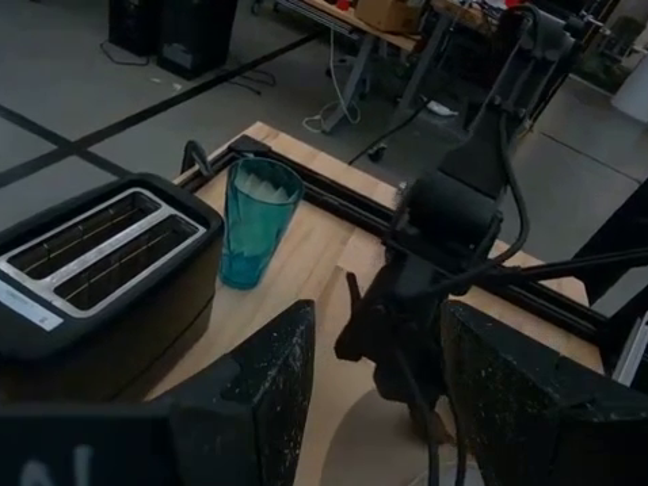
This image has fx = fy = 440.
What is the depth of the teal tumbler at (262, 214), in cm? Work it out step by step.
Real span ≈ 16.3 cm
Endpoints: (257, 285), (267, 160)
Span in pixels = √((267 − 257)² + (285 − 160)²) = 125 px
Depth = focal length × real span / span in pixels = 440 × 16.3 / 125 = 57.4 cm
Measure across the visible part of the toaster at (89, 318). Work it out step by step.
Real span ≈ 16.8 cm
Endpoints: (43, 211), (122, 394)
Span in pixels = √((122 − 43)² + (394 − 211)²) = 199 px
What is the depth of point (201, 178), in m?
0.70
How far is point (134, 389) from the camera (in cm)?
40.4
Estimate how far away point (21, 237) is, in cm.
33.8
